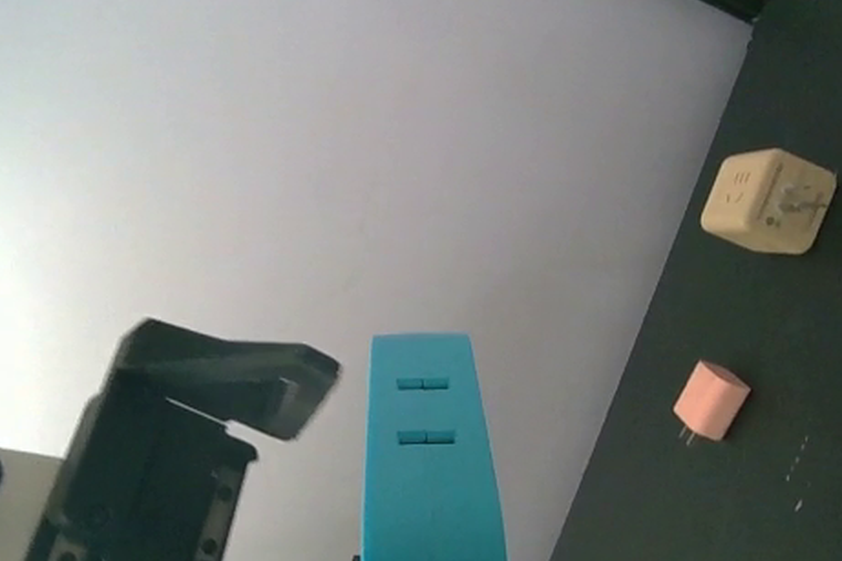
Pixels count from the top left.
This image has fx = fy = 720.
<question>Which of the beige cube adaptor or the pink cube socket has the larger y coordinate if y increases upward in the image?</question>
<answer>the beige cube adaptor</answer>
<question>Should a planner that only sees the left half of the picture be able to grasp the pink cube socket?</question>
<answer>no</answer>
